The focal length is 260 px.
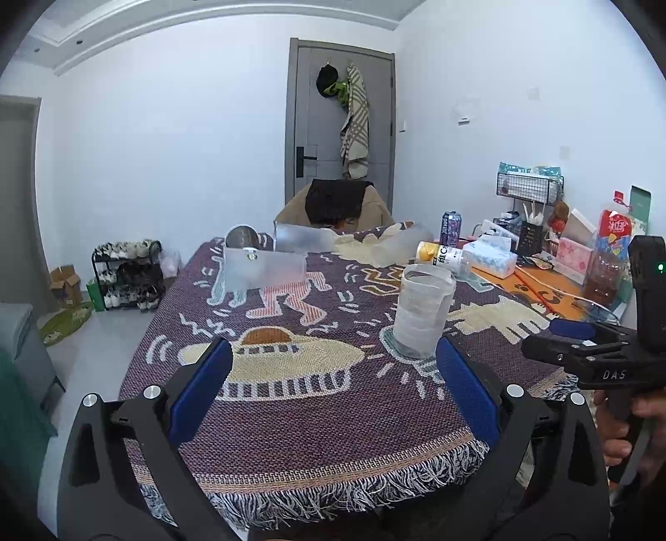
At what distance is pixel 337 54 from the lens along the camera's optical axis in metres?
1.518

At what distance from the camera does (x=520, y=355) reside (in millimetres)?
277

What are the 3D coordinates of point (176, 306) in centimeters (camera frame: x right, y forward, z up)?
(-25.0, 35.0, -6.3)

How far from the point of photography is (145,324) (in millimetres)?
1464

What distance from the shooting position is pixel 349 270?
0.564m

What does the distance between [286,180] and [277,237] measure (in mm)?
1365

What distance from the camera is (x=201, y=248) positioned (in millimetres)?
605

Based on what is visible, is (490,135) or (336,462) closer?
(336,462)

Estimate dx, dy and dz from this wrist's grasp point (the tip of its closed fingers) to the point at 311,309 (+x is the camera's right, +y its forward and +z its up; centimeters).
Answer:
(-3.4, 27.0, -3.3)

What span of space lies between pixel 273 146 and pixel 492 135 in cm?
145.4

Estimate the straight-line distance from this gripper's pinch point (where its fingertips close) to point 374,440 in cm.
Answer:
14.0

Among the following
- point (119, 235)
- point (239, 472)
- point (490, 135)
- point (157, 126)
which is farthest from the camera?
point (119, 235)

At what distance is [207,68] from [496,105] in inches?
75.75

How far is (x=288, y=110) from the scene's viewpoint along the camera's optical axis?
162.4cm

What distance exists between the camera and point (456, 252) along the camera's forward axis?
1.692 feet

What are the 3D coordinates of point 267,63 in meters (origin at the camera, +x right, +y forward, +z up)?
(-0.491, 1.432, 1.529)

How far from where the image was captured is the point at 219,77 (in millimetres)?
1373

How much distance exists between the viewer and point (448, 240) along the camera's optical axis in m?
0.749

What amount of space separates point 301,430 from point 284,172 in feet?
6.045

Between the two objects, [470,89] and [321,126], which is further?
[321,126]

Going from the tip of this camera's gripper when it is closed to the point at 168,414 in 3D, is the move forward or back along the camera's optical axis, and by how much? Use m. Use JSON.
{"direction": "back", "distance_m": 0.073}

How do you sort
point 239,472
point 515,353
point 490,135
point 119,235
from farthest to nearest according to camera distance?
point 119,235 → point 490,135 → point 515,353 → point 239,472

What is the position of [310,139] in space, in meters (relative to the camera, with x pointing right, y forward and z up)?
(-0.171, 1.753, 0.953)

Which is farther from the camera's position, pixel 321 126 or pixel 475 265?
pixel 321 126

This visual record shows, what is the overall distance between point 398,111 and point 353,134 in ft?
1.639

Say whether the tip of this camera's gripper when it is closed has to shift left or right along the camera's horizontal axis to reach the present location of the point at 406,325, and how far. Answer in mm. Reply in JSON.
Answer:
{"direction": "right", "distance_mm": 84}

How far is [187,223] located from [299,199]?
104.1 centimetres
